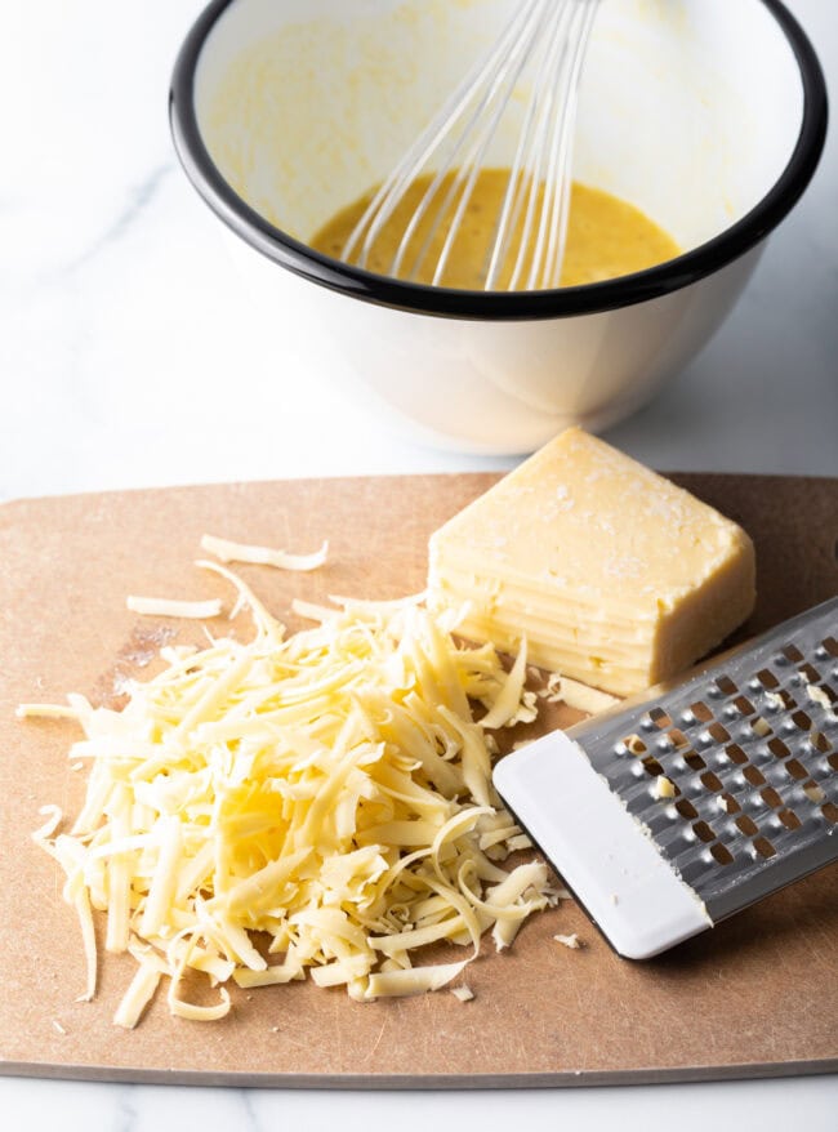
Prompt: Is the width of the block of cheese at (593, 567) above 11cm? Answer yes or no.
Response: No

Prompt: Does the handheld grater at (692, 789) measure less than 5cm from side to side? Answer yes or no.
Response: No

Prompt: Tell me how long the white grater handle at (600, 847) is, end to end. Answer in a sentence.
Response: It's 6.9cm long.

